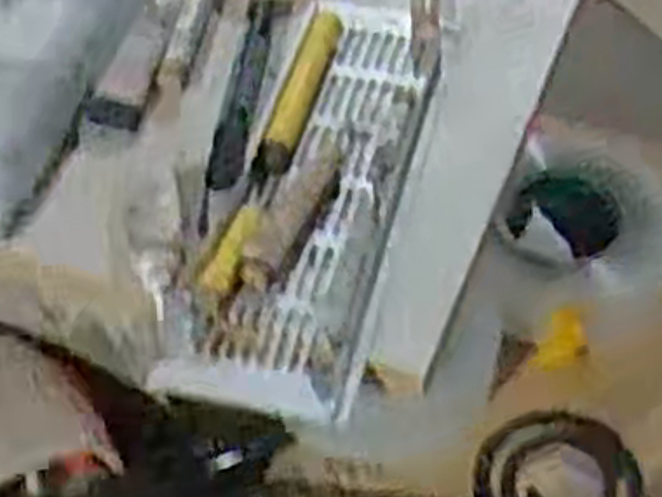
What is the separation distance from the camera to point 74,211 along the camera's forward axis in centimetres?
53.7

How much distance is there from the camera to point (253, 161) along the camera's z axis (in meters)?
0.547

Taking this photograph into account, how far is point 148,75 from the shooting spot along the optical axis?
1.924 ft

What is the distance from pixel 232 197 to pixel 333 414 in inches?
4.67

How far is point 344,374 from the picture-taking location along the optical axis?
473 mm

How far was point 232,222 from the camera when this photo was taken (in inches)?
20.47

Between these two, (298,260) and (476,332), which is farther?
(476,332)

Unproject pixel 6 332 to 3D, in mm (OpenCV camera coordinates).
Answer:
(-169, 44, 643)

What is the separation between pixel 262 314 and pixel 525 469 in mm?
256

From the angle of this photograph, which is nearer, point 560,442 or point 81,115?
point 81,115

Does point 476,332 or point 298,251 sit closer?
point 298,251

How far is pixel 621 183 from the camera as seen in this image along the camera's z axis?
0.763 meters

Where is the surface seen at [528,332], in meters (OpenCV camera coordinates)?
(0.117, 0.050, 0.726)

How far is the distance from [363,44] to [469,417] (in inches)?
9.07

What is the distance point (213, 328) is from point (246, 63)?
0.151 meters

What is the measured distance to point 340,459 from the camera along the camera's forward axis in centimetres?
69.1

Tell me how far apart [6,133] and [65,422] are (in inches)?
6.10

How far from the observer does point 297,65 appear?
59.2 cm

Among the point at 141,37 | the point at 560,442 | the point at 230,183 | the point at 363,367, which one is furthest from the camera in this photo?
the point at 560,442

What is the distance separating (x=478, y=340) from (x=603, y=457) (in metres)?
0.098

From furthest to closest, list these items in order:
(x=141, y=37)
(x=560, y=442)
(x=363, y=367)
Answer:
(x=560, y=442) → (x=141, y=37) → (x=363, y=367)

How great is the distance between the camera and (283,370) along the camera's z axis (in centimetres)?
47.7

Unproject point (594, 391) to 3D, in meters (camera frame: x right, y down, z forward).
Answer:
(0.153, 0.083, 0.709)
